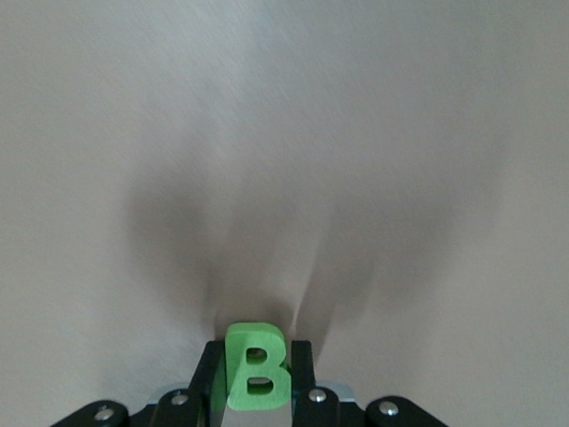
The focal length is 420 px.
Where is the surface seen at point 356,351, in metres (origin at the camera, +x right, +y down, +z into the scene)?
(0.029, 0.055, 0.167)

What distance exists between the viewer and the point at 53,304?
0.521 feet

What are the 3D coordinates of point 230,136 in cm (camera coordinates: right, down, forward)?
(-2.0, -2.8, 15.3)

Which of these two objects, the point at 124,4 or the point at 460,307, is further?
the point at 460,307

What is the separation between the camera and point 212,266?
0.522 ft

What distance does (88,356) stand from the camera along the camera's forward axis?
0.533ft

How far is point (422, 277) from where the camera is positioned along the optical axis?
0.536 ft

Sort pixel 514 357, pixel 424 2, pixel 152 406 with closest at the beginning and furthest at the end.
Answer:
1. pixel 152 406
2. pixel 424 2
3. pixel 514 357

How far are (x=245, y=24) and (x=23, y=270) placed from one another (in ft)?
0.407

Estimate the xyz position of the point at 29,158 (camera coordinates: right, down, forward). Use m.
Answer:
(-0.093, -0.020, 0.151)

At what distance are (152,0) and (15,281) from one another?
0.381ft

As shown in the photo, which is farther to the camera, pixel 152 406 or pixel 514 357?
pixel 514 357

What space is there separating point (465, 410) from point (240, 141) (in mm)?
144

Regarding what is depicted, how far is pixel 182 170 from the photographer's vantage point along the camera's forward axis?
0.154 m

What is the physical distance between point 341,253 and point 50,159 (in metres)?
0.114

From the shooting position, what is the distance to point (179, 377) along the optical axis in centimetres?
16.5

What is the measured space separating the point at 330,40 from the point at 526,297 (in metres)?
0.127

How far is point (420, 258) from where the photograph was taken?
0.532 feet

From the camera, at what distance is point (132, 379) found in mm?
164

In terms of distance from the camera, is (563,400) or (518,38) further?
(563,400)

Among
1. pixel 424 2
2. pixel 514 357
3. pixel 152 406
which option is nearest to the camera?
pixel 152 406

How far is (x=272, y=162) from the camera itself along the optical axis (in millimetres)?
155

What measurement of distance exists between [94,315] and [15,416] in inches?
2.12
